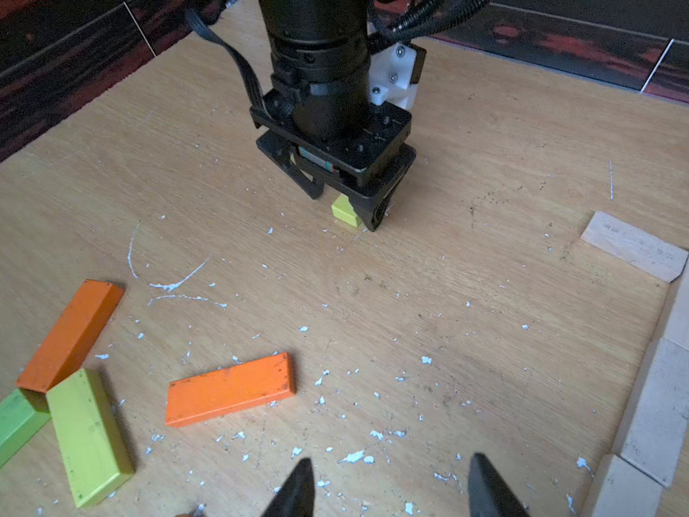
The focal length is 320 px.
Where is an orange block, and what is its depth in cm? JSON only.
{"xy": [229, 390], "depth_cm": 23.6}
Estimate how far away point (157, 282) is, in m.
0.296
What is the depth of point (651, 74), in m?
0.389
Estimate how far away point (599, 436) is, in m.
0.220
